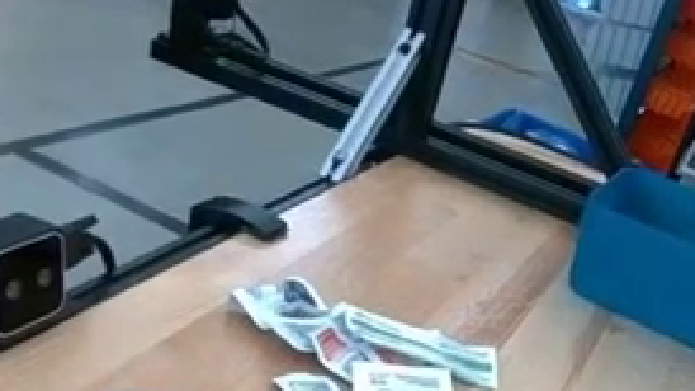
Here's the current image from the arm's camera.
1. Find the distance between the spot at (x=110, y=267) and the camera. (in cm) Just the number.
46.2
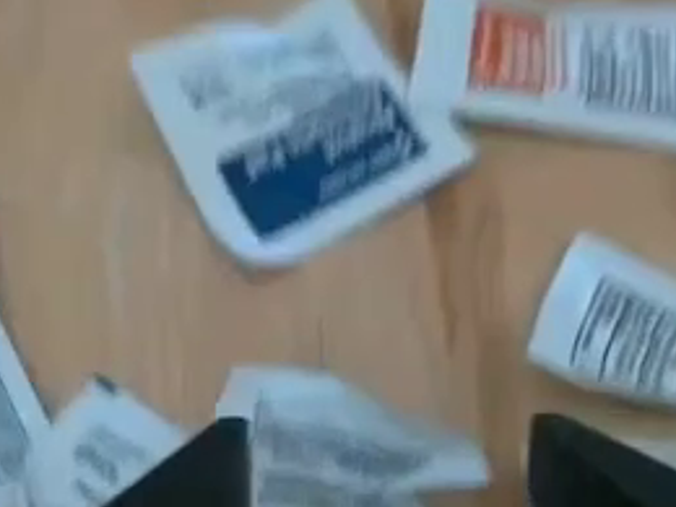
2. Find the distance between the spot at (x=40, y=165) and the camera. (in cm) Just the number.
16.3
